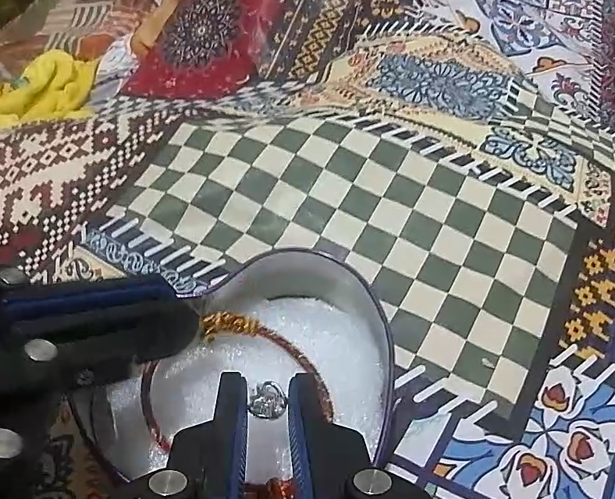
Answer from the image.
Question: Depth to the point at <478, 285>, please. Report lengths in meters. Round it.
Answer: approx. 0.19 meters

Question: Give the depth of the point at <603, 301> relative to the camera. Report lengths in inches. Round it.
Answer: approx. 7 inches

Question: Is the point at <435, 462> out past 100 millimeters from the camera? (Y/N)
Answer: Y

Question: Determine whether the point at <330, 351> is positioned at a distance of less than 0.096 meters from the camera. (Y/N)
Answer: N

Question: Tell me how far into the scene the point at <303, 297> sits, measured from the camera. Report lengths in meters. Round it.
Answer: approx. 0.16 meters

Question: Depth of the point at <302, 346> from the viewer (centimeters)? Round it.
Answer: approx. 15 centimeters

